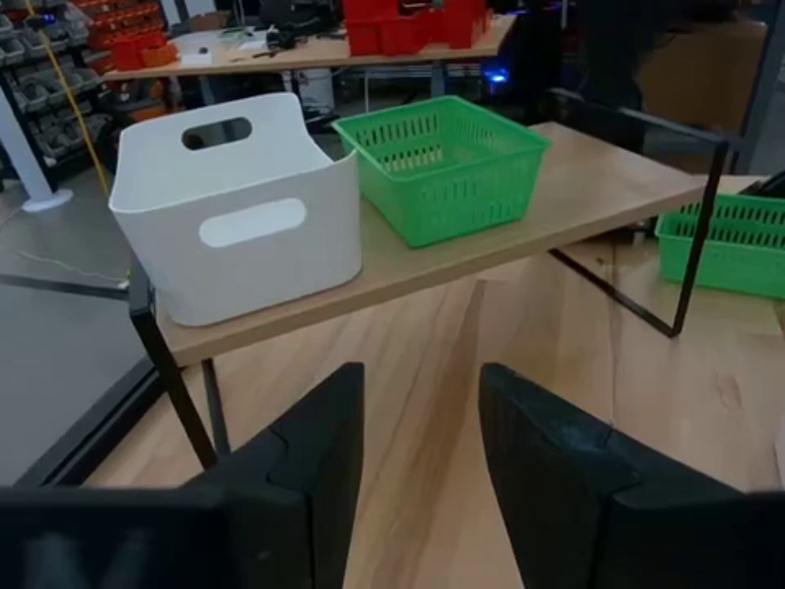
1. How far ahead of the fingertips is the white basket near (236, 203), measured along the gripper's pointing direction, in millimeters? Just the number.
174
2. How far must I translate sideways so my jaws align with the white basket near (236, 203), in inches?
left by 3.4
